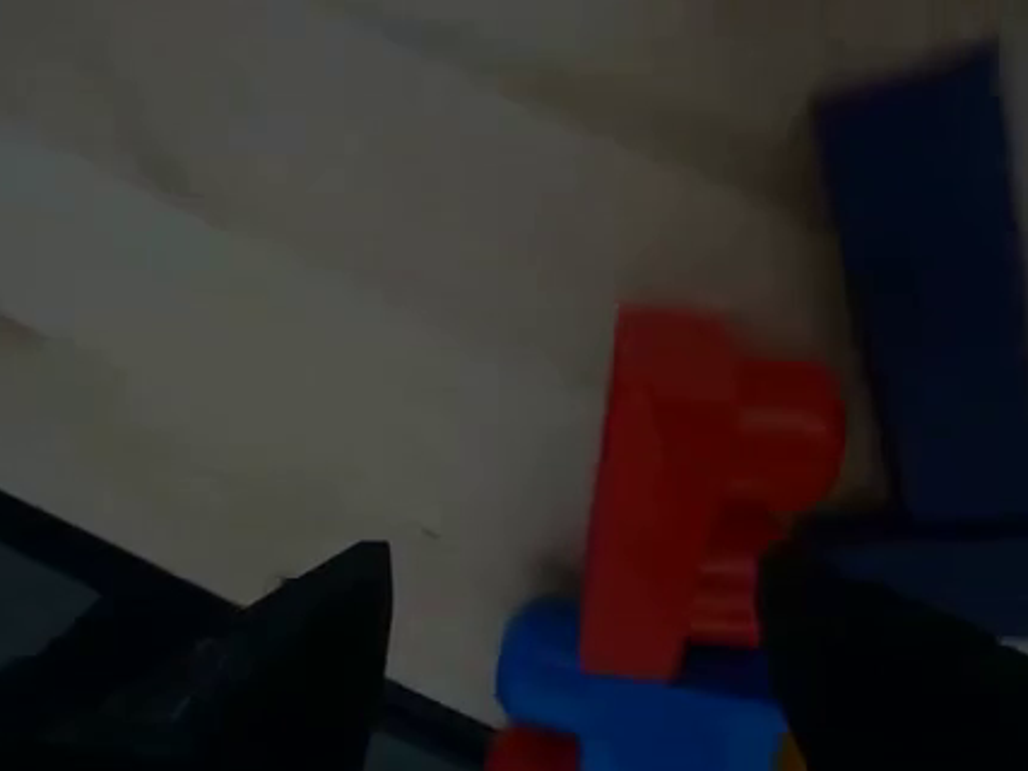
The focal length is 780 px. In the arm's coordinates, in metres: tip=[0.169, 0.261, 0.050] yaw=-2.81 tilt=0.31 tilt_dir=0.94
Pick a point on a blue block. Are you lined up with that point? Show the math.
Blue block: at (644, 721)
Going straight down, the gripper lands at: (606, 475)
Offset right in the picture ≈ 0.011 m
Offset up in the picture ≈ -0.058 m
Picture right, in the arm's axes = (cos(yaw), sin(yaw)) = (cos(-2.81), sin(-2.81)) = (-0.946, -0.326)
Picture up, in the arm's axes = (-sin(yaw), cos(yaw)) = (0.326, -0.946)
Move = offset right × picture right + offset up × picture up = 0.011 × (-0.946, -0.326) + (-0.058) × (0.326, -0.946) = (-0.029, 0.051) m
Target = tip + move = (0.169, 0.261) + (-0.029, 0.051) = (0.140, 0.312) m
Length of the move = √((-0.029)² + 0.051²) = 0.059 m
Lined up (within 0.02 m)? 0.059 ≥ 0.02, so no
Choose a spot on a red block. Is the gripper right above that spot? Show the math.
Red block: at (694, 521)
Going straight down, the gripper lands at: (606, 475)
Offset right in the picture ≈ 0.015 m
Offset up in the picture ≈ -0.006 m
Picture right, in the arm's axes = (cos(yaw), sin(yaw)) = (cos(-2.81), sin(-2.81)) = (-0.946, -0.326)
Picture up, in the arm's axes = (-sin(yaw), cos(yaw)) = (0.326, -0.946)
Move = offset right × picture right + offset up × picture up = 0.015 × (-0.946, -0.326) + (-0.006) × (0.326, -0.946) = (-0.016, 0.001) m
Target = tip + move = (0.169, 0.261) + (-0.016, 0.001) = (0.153, 0.262) m
Length of the move = √((-0.016)² + 0.001²) = 0.016 m
Lined up (within 0.02 m)? 0.016 < 0.02, so yes
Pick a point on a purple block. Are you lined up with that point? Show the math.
Purple block: at (935, 287)
Going straight down, the gripper lands at: (606, 475)
Offset right in the picture ≈ 0.046 m
Offset up in the picture ≈ 0.030 m
Picture right, in the arm's axes = (cos(yaw), sin(yaw)) = (cos(-2.81), sin(-2.81)) = (-0.946, -0.326)
Picture up, in the arm's axes = (-sin(yaw), cos(yaw)) = (0.326, -0.946)
Move = offset right × picture right + offset up × picture up = 0.046 × (-0.946, -0.326) + 0.030 × (0.326, -0.946) = (-0.034, -0.043) m
Target = tip + move = (0.169, 0.261) + (-0.034, -0.043) = (0.135, 0.218) m
Length of the move = √((-0.034)² + (-0.043)²) = 0.055 m
Lined up (within 0.02 m)? 0.055 ≥ 0.02, so no
